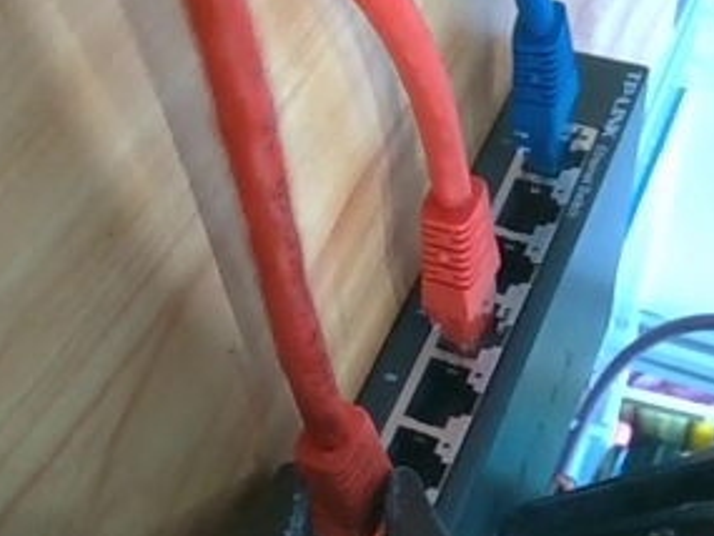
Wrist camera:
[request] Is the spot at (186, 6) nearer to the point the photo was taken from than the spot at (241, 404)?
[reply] Yes
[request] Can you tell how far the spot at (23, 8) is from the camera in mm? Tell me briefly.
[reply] It's 74 mm away.
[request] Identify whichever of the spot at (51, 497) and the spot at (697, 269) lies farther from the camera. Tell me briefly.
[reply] The spot at (697, 269) is the more distant one.
